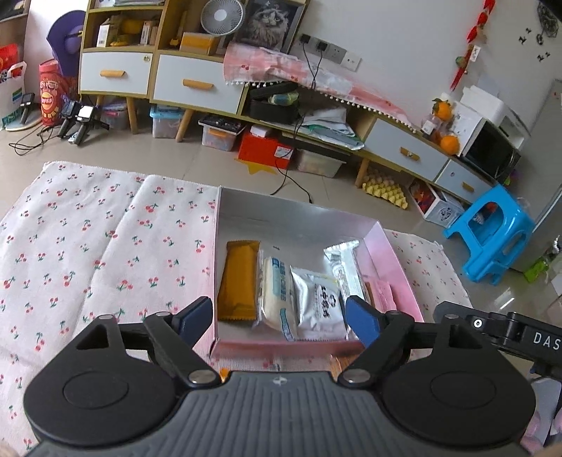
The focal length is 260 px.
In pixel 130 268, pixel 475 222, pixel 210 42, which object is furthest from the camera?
pixel 475 222

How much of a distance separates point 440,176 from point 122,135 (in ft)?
5.116

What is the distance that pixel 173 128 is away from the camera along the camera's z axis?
3.323ft

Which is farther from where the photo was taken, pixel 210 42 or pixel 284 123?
pixel 284 123

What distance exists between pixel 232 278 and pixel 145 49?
38.97 inches

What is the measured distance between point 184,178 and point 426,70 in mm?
1289

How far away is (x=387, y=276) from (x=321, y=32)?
1133mm

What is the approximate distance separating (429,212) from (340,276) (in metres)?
1.245

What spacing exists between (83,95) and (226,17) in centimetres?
71.9

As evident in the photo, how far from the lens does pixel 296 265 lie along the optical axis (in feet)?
1.080

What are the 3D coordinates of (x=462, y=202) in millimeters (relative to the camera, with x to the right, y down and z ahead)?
(1098, -216, 1270)

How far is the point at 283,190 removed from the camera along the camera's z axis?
3.355 ft

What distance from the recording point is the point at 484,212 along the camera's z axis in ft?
4.156

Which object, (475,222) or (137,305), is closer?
(137,305)

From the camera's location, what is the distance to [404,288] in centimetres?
31.8

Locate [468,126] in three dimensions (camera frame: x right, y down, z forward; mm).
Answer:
(938, -557, 952)

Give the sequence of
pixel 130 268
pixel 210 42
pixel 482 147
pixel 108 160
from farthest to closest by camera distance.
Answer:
pixel 482 147 → pixel 108 160 → pixel 210 42 → pixel 130 268

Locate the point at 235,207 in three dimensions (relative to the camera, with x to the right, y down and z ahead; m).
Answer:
(-0.056, -0.040, 0.335)

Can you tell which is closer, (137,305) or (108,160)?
(137,305)

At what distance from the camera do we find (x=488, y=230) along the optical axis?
1.183m

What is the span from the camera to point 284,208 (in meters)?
0.354

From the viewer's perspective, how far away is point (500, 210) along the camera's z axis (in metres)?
1.087

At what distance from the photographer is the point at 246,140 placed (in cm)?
102.7
